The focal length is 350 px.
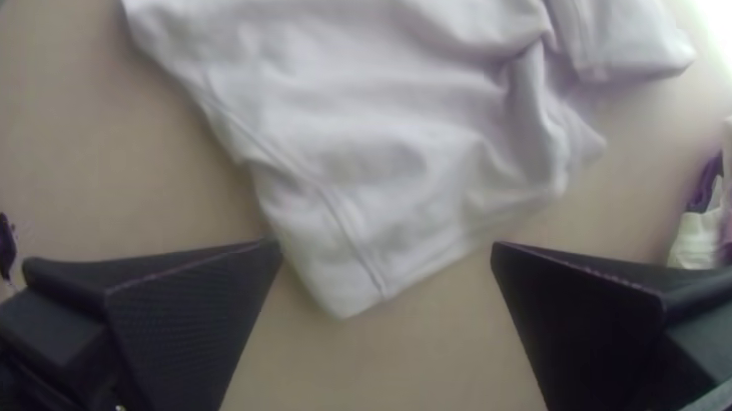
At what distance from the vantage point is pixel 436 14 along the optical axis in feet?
0.60

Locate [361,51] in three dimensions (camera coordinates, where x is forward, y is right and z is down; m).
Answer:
(0.175, -0.003, -0.084)

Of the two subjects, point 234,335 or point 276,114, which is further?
point 276,114

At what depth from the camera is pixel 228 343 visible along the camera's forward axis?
0.08 metres

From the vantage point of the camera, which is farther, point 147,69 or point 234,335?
point 147,69

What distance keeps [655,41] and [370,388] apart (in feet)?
0.96

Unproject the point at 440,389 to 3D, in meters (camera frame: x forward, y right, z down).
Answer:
(0.190, 0.044, 0.117)

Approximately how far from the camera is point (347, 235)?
0.552ft

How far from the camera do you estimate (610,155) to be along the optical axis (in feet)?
0.62

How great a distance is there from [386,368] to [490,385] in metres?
0.07

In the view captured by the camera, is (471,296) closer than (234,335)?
No

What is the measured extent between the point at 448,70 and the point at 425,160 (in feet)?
0.20

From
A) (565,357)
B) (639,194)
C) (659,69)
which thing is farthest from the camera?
(639,194)

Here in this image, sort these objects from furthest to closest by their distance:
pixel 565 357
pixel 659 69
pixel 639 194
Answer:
pixel 639 194 → pixel 659 69 → pixel 565 357

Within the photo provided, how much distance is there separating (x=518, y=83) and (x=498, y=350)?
6.59 inches

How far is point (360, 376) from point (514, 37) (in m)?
0.23

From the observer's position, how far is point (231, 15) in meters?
0.16

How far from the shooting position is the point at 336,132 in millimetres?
164

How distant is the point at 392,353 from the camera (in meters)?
0.19

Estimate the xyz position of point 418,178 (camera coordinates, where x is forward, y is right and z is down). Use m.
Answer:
(0.172, 0.026, -0.014)

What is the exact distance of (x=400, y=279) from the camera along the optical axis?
184mm

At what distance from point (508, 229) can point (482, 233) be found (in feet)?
0.06

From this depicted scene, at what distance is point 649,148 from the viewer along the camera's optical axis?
191mm
